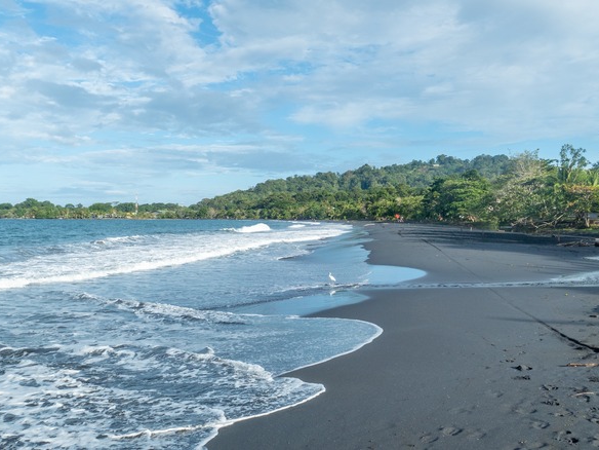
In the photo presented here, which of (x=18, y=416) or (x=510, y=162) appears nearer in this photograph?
(x=18, y=416)

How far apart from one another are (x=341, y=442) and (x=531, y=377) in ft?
7.99

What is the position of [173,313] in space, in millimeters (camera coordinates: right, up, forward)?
(-2430, -1718, 9633)

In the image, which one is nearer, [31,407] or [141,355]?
[31,407]

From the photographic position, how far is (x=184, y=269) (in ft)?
57.6

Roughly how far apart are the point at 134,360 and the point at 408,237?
30422 millimetres

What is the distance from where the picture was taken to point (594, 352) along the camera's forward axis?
5907 millimetres

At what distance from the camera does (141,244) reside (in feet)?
108

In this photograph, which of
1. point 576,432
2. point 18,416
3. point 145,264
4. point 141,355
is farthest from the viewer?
point 145,264

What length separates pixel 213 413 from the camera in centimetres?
466

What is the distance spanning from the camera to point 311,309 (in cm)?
1000

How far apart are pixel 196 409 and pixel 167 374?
4.23 ft

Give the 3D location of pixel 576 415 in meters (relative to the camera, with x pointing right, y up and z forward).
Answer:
(2.30, -1.58, 4.07)

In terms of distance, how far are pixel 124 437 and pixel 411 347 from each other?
13.0 ft

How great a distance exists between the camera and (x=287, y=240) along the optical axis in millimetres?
35991

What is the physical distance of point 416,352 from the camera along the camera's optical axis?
21.3 ft

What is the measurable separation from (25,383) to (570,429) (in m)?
5.54

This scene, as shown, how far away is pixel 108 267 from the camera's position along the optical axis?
17944mm

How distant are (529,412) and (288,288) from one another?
8957mm

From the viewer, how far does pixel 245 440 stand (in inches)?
161

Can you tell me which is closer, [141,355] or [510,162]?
[141,355]

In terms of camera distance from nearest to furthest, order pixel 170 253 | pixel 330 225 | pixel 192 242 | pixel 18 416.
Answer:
pixel 18 416 → pixel 170 253 → pixel 192 242 → pixel 330 225

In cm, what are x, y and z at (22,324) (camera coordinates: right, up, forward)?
(-489, -174, 882)
